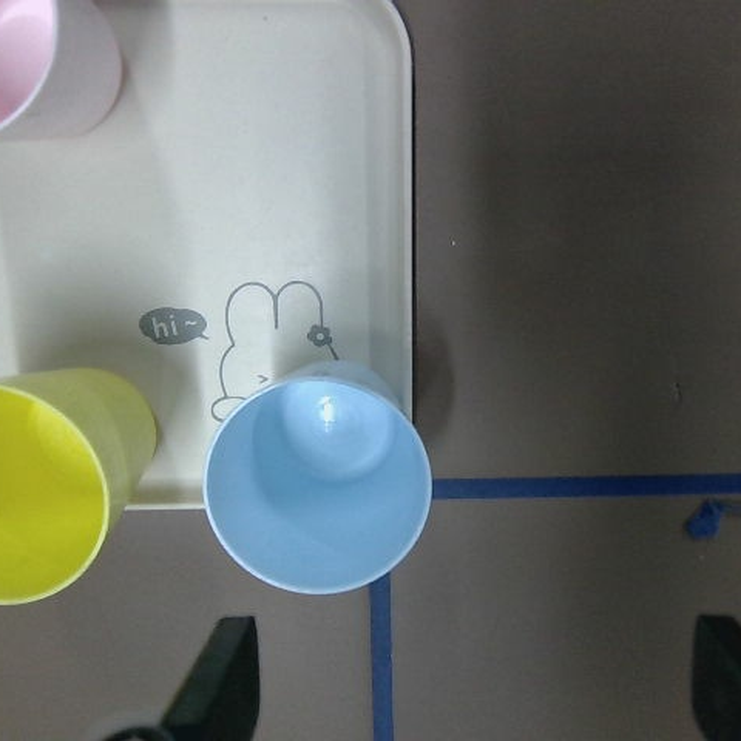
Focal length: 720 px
If this photo were printed on thin paper and viewed through the back against a light, would the blue cup @ column 318, row 485 appear to the right or left of the pink cup @ column 19, row 68?
left
A puck slides from the pink cup @ column 19, row 68 horizontally toward the left border of the image. Will it go over the image's central vertical line?
no
